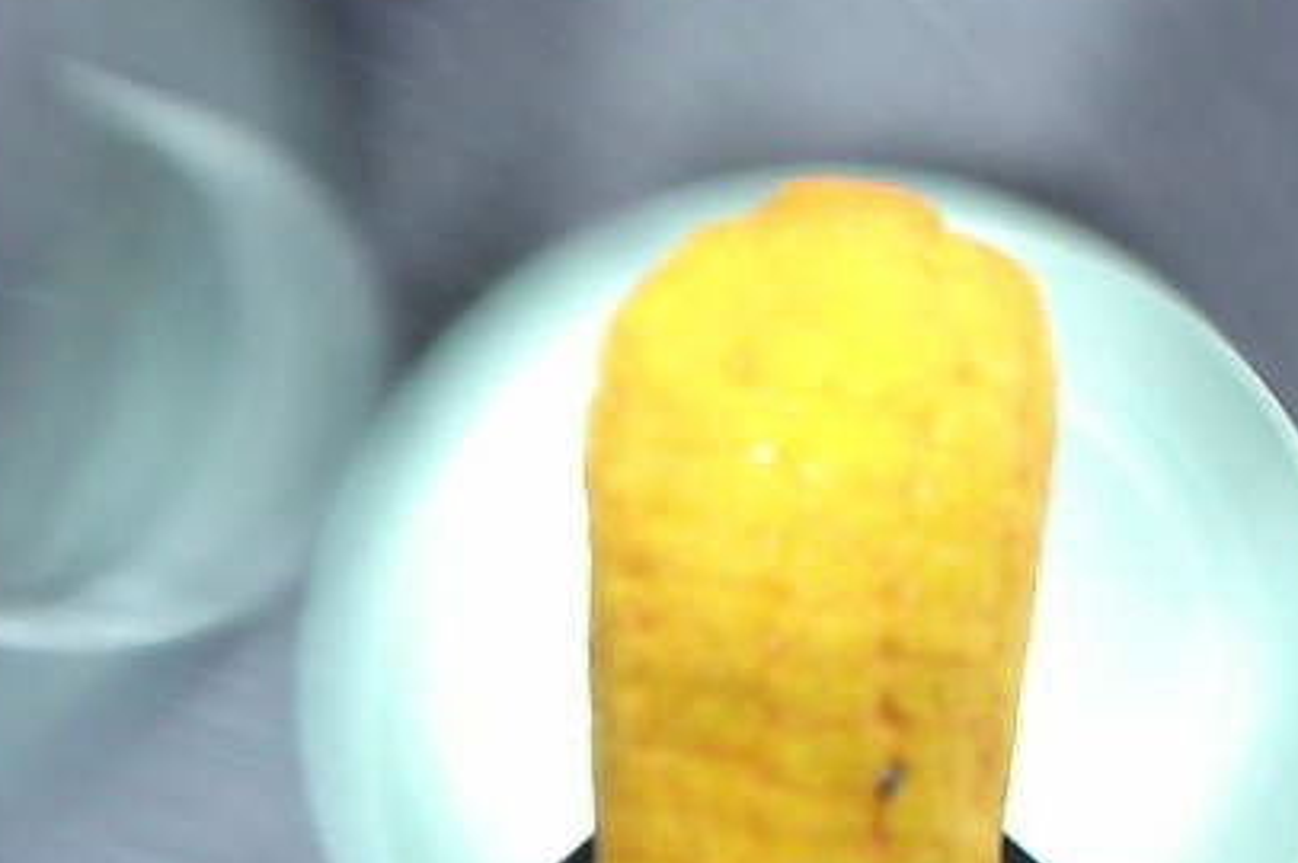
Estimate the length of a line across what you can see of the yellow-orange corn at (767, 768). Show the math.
Actual size ≈ 2.8 cm
Opposite edges: (599, 768), (1005, 768)
Apparent size = 1005 − 599 = 406 px
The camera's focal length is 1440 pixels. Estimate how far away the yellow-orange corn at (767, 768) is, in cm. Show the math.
Distance from the camera = focal length × actual size / apparent size = 1440 × 2.8 / 406 = 9.9 cm
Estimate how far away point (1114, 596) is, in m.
0.293
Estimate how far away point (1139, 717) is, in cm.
29.6
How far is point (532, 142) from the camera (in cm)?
28.1
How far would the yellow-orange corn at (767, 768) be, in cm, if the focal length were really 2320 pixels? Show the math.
Distance from the camera = focal length × actual size / apparent size = 2320 × 2.8 / 406 = 16.0 cm
